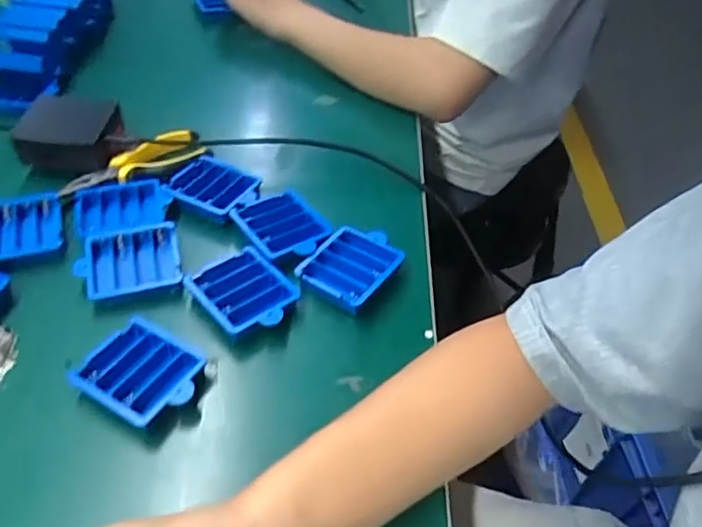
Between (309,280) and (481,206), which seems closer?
(309,280)

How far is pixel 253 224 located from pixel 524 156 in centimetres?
51.2

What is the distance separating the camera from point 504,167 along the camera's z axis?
86.1 cm

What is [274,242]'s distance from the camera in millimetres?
482

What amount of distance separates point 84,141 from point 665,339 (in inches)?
18.91

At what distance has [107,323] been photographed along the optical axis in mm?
455

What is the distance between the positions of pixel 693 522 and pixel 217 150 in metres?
0.469

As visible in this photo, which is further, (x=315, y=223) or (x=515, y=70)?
(x=515, y=70)

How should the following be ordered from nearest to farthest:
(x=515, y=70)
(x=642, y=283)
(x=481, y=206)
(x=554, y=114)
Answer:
(x=642, y=283) < (x=515, y=70) < (x=554, y=114) < (x=481, y=206)

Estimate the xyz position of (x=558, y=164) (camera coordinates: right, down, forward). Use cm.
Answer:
(35.1, -16.7, 98.3)

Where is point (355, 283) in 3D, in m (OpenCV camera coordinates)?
(0.004, 0.016, 0.466)

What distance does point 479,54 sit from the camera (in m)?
0.593

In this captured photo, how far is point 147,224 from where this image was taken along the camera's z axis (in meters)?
0.482

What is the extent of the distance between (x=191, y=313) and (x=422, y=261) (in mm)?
261

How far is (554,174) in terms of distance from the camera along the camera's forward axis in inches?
38.85

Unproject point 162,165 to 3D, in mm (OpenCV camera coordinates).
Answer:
(-176, -91, 543)

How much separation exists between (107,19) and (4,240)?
0.389 metres

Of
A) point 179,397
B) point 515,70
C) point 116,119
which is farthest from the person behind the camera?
point 515,70

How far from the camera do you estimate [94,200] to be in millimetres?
523

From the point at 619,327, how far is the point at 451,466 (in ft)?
0.411

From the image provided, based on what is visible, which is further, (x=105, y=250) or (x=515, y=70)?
(x=515, y=70)

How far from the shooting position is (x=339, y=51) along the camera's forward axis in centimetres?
65.9

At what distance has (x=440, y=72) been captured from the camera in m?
0.625
